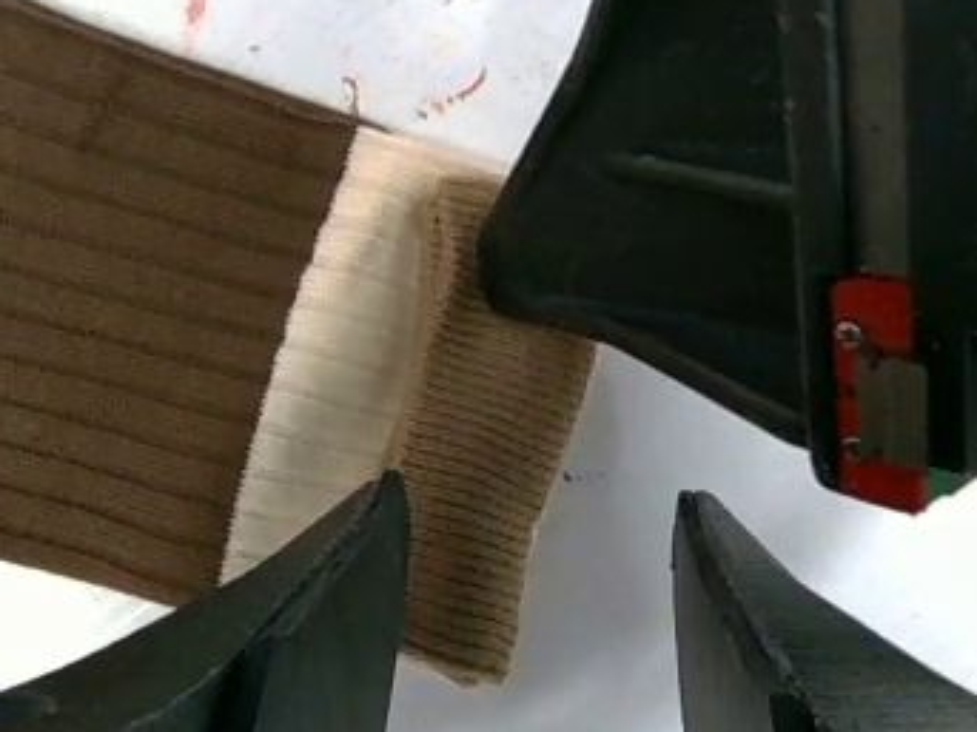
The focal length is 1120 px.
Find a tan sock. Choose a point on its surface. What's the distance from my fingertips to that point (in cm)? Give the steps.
Where the fingertips would meet: at (538, 516), depth ≈ 14.9 cm
Tan sock: at (38, 291), depth ≈ 16.1 cm
Forward = object depth - fingertip depth = 16.1 - 14.9 = 1.2 cm
Right of the fingertips ≈ -7.3 cm
Down from the fingertips ≈ -3.1 cm
Total distance = √(forward² + right² + down²) = √(1.2² + (-7.3)² + (-3.1)²) = 8.0 cm
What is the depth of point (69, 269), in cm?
16.2
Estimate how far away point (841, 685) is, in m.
0.084
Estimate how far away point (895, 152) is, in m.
0.083
